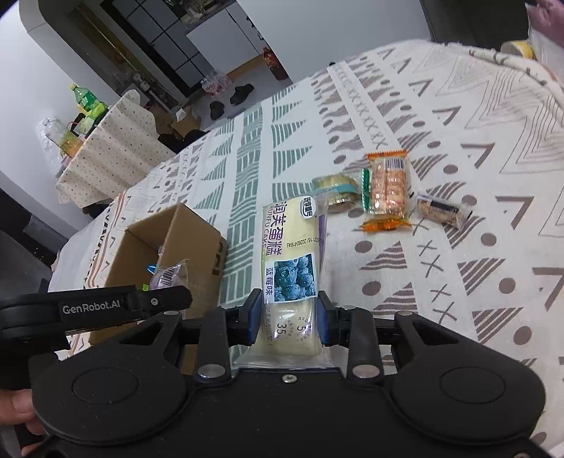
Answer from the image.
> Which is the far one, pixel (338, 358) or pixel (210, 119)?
I think pixel (210, 119).
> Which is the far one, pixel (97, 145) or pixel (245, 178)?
I think pixel (97, 145).
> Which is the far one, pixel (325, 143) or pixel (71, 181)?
I think pixel (71, 181).
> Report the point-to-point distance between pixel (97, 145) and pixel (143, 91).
About 232.2 cm.
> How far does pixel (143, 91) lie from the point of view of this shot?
Looks like 241.5 cm.
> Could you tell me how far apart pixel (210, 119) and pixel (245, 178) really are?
That's roughly 186.3 cm.
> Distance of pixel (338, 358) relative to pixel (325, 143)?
My estimate is 29.9 cm.
